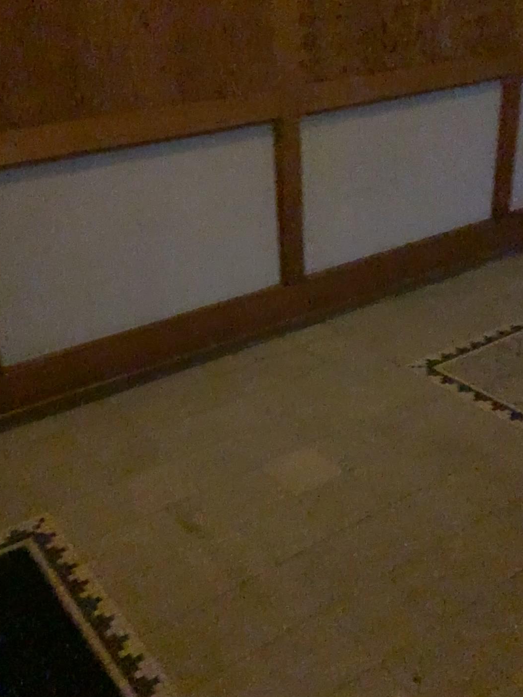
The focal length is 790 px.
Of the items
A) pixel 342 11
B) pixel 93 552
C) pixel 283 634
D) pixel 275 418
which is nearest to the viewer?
pixel 283 634

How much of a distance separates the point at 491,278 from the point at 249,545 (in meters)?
2.12

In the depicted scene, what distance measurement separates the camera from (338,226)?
3339 mm

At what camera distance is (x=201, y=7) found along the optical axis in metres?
2.62

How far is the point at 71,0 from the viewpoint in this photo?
7.84 feet

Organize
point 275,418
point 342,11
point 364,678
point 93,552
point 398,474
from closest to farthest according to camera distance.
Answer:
point 364,678
point 93,552
point 398,474
point 275,418
point 342,11

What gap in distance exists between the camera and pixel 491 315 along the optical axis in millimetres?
3381

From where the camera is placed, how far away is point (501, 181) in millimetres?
3817

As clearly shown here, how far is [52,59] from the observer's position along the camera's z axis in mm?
2423

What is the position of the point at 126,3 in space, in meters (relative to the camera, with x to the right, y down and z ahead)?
(-0.42, -1.07, 2.48)

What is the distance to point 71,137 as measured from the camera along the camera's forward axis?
255cm

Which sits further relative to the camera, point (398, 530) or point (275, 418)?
point (275, 418)

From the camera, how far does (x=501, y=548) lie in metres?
2.09

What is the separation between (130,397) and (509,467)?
4.44 ft

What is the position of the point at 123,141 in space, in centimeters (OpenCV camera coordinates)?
(-46, -69, 266)

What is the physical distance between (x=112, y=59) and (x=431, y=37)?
1.40 m

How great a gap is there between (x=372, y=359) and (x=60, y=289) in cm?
120

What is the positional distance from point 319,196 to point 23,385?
138 cm

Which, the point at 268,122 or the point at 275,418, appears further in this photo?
the point at 268,122

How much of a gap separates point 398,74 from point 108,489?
1.99 metres

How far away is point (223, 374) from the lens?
3038 mm

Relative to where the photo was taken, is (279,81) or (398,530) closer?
(398,530)

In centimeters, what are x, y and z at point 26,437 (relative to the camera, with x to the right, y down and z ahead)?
(-79, 30, 272)
